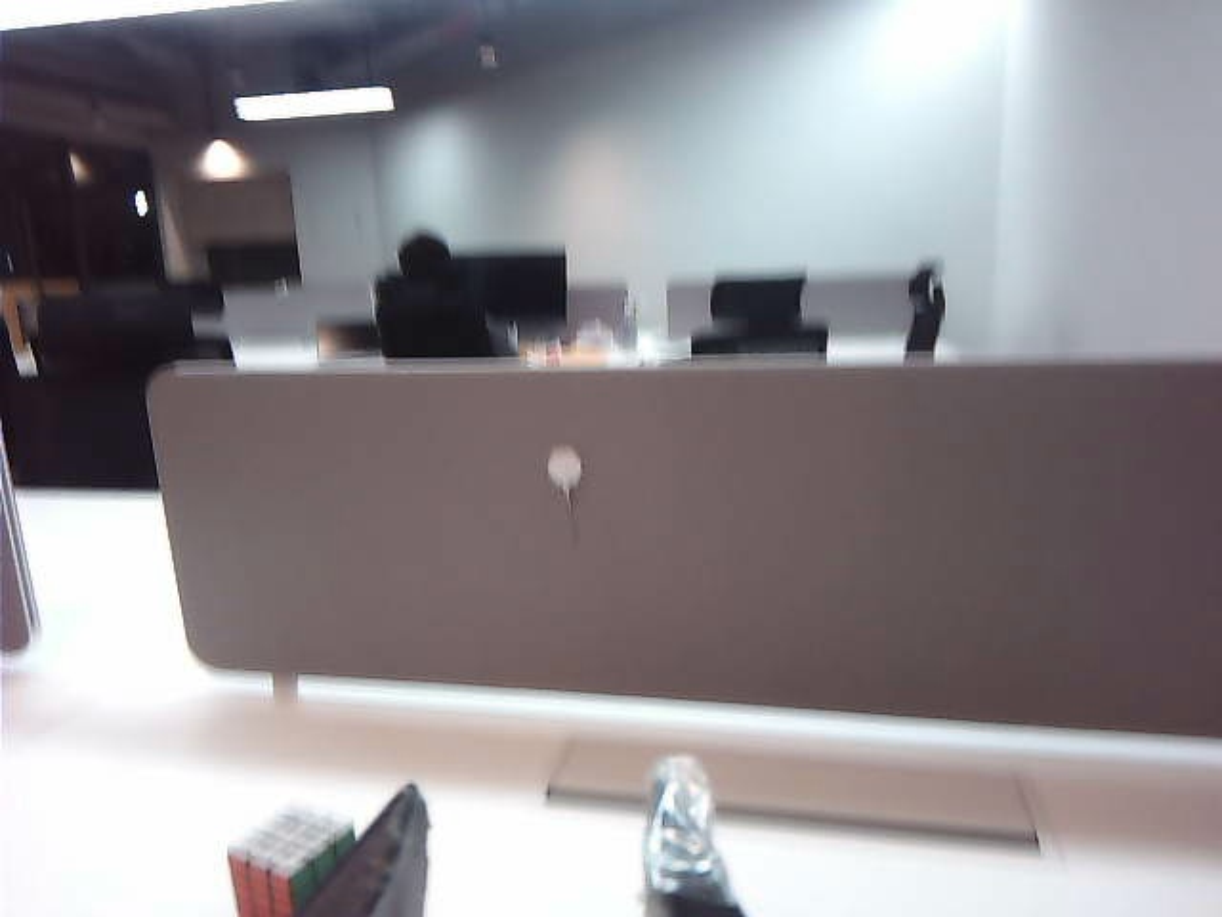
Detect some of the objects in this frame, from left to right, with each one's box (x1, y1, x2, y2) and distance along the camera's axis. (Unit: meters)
1. black office chair: [0, 288, 231, 489]; 2.349 m
2. gray desk divider panel: [149, 361, 1222, 737]; 0.697 m
3. ceiling light: [199, 139, 250, 181]; 5.429 m
4. rubik's cube: [227, 808, 355, 917]; 0.554 m
5. ceiling light: [235, 86, 395, 120]; 5.117 m
6. black computer monitor: [454, 252, 567, 325]; 3.400 m
7. gray desk divider panel: [567, 285, 630, 338]; 3.561 m

